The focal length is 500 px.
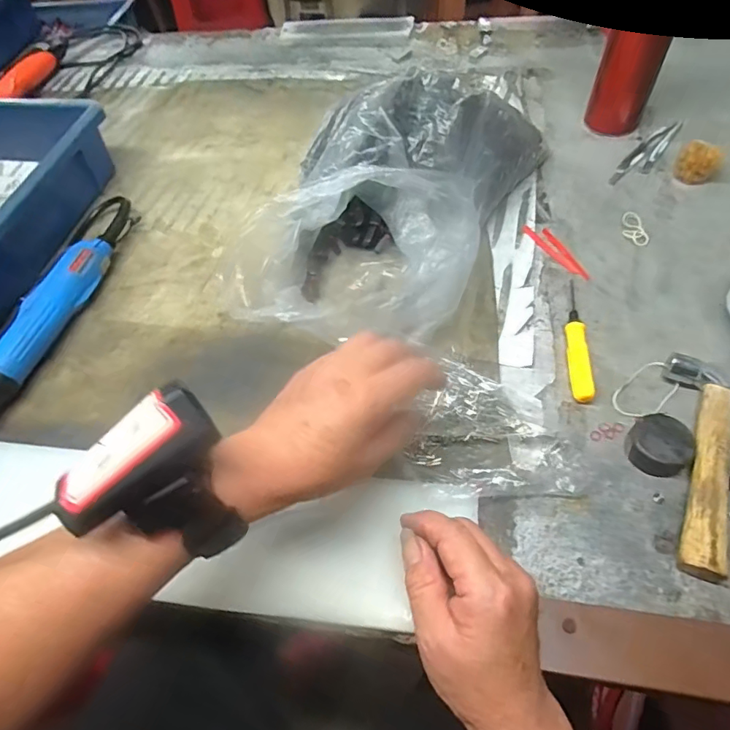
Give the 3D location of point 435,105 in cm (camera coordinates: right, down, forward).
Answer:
(6.8, -24.9, 47.9)

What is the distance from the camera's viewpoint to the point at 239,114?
2.124 ft

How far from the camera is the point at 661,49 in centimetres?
50.0

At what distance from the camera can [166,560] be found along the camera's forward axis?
0.770 feet

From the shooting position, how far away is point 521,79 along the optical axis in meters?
0.634

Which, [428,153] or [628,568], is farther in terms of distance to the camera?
[428,153]

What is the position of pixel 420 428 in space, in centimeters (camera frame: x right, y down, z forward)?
(4.1, 4.6, 36.3)

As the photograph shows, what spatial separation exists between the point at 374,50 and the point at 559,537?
2.268ft

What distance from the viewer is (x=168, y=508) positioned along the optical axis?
0.723 feet

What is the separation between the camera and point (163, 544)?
231mm

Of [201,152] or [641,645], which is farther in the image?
[201,152]

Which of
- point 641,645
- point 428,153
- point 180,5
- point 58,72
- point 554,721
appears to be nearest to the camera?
point 554,721

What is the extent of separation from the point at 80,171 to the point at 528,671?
597mm

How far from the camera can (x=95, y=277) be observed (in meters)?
0.477

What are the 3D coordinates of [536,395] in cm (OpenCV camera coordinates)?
(13.3, 2.3, 38.7)

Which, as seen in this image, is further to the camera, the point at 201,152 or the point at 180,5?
the point at 180,5

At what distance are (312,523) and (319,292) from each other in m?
0.216

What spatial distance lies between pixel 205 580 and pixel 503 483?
208 mm

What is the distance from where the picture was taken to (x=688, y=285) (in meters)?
0.434

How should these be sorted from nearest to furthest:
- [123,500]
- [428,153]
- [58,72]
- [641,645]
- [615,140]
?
[123,500], [641,645], [428,153], [615,140], [58,72]

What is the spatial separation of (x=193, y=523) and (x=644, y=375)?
1.121 feet

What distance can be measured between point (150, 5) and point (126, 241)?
6.200 ft

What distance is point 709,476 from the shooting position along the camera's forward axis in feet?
1.055
